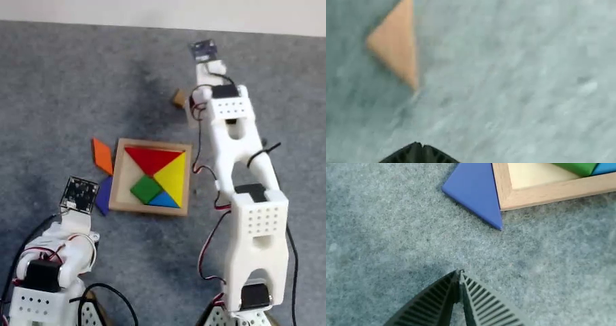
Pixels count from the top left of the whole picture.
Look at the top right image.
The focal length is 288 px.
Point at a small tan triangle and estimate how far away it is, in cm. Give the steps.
Pixel: (396, 42)
Edge pixels: (366, 42), (415, 38)
Apparent span = √((415 - 366)² + (42 - 38)²) = 49 px
Real span ≈ 2.6 cm
Distance from the camera = focal length × real span / apparent span = 288 × 2.6 / 49 = 15.3 cm
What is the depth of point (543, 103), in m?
0.157
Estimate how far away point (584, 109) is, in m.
0.158
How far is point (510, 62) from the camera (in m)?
0.157
